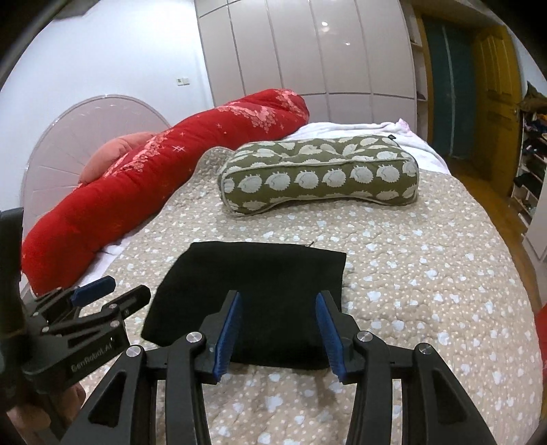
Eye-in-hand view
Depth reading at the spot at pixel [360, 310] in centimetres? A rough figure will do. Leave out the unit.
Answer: 22
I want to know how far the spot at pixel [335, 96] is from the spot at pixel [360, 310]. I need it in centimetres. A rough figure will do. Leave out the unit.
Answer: 203
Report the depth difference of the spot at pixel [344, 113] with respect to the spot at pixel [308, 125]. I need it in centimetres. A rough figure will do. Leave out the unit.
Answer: 55
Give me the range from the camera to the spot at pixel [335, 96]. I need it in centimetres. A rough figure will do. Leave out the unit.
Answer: 156
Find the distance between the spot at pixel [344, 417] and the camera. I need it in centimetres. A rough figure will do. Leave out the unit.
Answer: 13
